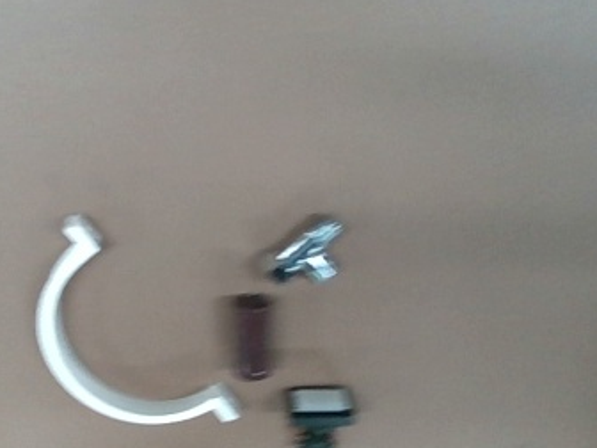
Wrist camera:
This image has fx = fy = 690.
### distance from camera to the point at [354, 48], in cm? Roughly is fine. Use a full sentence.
The point at [354, 48] is at a depth of 48 centimetres.

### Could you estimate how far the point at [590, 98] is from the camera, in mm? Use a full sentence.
The point at [590, 98] lies at roughly 512 millimetres from the camera.

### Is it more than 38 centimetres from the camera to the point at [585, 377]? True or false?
True.

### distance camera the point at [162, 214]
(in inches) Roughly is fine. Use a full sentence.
The estimated depth of the point at [162, 214] from the camera is 20 inches.

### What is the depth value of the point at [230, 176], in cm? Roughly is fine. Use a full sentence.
Seen from the camera, the point at [230, 176] lies at a depth of 50 centimetres.

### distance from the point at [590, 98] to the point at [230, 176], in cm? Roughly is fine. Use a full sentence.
The direct distance between the point at [590, 98] and the point at [230, 176] works out to 25 centimetres.

